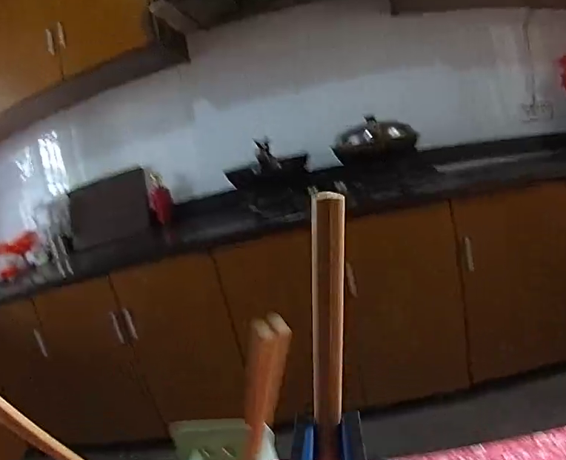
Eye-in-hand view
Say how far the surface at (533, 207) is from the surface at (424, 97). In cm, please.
73.2 cm
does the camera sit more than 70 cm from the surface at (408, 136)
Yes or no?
yes
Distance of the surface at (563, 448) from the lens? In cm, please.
35.1 cm
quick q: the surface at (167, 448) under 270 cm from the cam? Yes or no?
yes
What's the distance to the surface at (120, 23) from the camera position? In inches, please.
59.7 in
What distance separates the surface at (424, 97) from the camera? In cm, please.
180.4 cm
